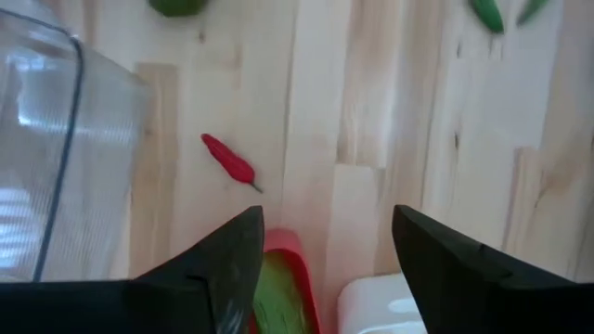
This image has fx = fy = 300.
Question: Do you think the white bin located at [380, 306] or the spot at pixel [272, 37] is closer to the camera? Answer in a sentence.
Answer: Pretty sure it's the white bin located at [380, 306].

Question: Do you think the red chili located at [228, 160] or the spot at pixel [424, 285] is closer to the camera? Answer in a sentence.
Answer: Pretty sure it's the spot at pixel [424, 285].

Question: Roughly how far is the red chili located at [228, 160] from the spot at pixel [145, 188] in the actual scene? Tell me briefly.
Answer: Roughly 8.0 cm.

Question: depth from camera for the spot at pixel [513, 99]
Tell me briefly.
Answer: Estimated at 25.5 cm.

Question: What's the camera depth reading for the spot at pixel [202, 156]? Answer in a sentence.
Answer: I'd estimate 26.2 cm.

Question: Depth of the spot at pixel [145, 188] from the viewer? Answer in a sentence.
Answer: It's 26.5 cm away.

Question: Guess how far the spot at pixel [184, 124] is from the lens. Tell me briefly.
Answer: About 25.9 cm.

